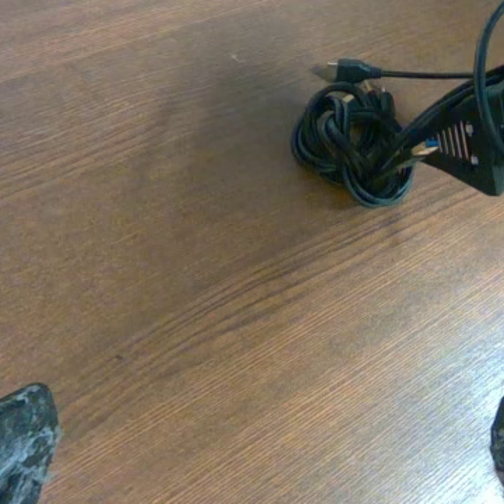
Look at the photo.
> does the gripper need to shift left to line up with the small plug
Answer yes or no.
no
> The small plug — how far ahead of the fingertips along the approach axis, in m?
roughly 0.389 m
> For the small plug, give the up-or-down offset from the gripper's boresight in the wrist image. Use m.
up by 0.038 m
